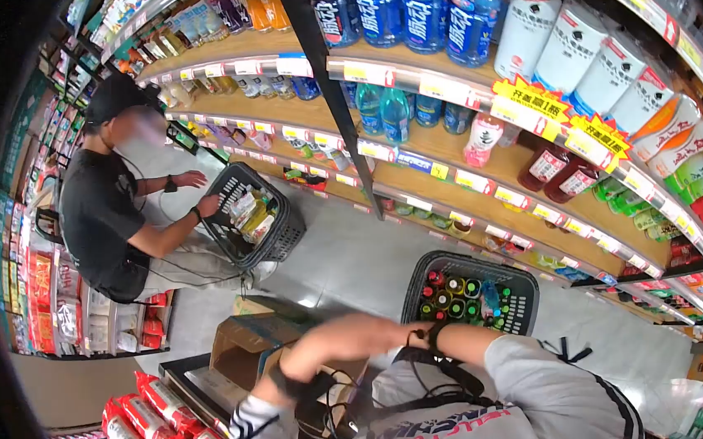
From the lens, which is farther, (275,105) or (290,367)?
(275,105)

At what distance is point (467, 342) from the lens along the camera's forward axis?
1.191ft

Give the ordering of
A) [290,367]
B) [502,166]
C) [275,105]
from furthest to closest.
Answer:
[275,105], [502,166], [290,367]

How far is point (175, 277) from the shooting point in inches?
38.78

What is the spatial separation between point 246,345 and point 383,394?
1.586ft

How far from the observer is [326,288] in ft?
4.648

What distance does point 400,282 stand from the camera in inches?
52.27

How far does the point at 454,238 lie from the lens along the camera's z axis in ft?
3.967

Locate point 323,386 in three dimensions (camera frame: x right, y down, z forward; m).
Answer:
(-0.100, 0.515, 0.668)

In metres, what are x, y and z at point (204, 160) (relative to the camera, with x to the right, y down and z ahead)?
(-1.260, -0.513, 1.880)

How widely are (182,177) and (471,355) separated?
1.287 m

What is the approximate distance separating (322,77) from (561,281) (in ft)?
4.981

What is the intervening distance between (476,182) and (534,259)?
0.840m

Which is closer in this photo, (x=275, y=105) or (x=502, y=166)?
(x=502, y=166)

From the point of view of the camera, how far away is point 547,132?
301 millimetres

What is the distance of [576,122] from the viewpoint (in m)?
0.256

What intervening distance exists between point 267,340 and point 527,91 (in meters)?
0.941

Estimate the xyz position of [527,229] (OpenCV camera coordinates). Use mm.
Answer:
(651, 27, 789)

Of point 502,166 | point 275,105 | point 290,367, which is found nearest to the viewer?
point 290,367

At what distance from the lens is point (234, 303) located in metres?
1.252

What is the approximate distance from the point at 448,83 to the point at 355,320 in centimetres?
38.6

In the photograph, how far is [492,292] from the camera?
0.960 meters
